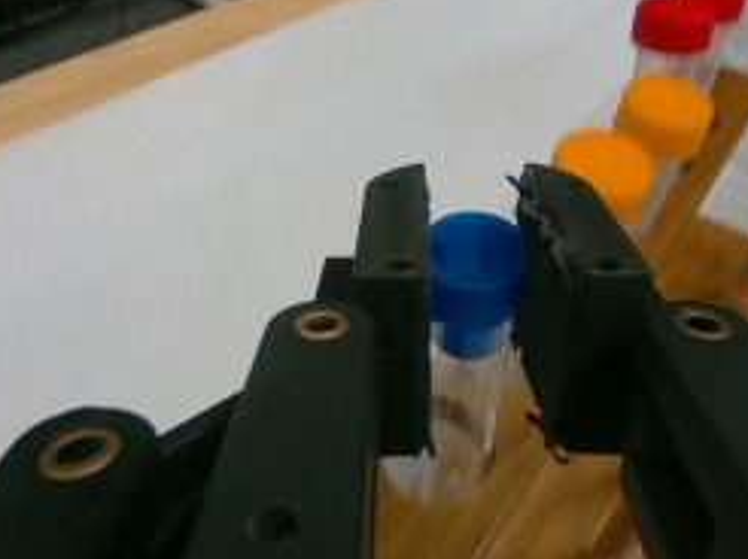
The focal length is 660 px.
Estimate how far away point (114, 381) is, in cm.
23.6
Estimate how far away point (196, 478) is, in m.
0.068
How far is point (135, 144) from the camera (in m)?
0.343
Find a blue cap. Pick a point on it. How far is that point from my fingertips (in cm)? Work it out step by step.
Where the fingertips would meet: at (466, 245), depth ≈ 11.4 cm
Blue cap: at (475, 238), depth ≈ 9.9 cm
Forward = object depth − fingertip depth = 9.9 − 11.4 = -1.5 cm
Right of the fingertips ≈ 0.0 cm
Down from the fingertips ≈ -0.2 cm
Total distance = √(forward² + right² + down²) = √((-1.5)² + 0.0² + (-0.2)²) = 1.5 cm
